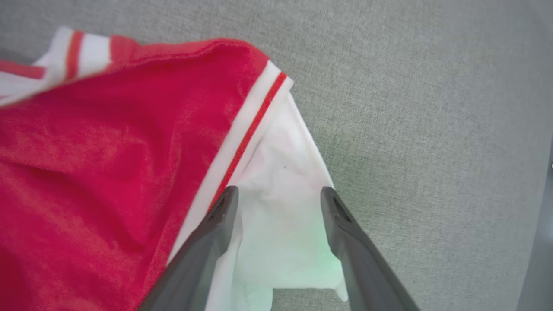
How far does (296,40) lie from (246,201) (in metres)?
0.097

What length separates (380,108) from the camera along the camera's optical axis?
141 mm

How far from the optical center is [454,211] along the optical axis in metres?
0.158

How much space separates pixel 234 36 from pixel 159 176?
0.083 metres

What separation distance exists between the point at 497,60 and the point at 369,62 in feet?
0.490

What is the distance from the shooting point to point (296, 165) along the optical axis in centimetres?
11.5

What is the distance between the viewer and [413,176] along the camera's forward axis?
146 millimetres

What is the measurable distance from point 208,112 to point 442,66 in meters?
0.177

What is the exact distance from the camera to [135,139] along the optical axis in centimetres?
9.8

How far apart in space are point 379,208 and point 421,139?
5.9 centimetres

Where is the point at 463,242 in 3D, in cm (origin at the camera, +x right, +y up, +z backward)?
(14.8, -6.9, -16.1)

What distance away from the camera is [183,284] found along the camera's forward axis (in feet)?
0.198

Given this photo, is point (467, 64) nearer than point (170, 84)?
No

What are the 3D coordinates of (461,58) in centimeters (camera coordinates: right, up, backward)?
(15.3, 7.9, -16.7)

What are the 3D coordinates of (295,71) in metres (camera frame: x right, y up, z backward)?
(0.012, 0.049, -0.124)

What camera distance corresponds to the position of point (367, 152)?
0.137 m

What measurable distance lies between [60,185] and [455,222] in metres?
0.245

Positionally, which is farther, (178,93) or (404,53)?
(404,53)

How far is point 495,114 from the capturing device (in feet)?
0.582

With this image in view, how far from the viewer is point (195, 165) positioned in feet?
0.346

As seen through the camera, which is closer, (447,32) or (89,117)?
(89,117)
